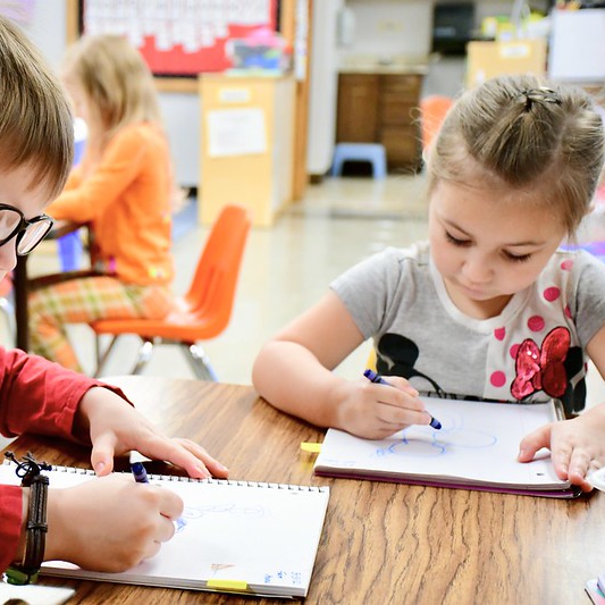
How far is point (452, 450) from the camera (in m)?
0.975
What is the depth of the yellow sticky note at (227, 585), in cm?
69.3
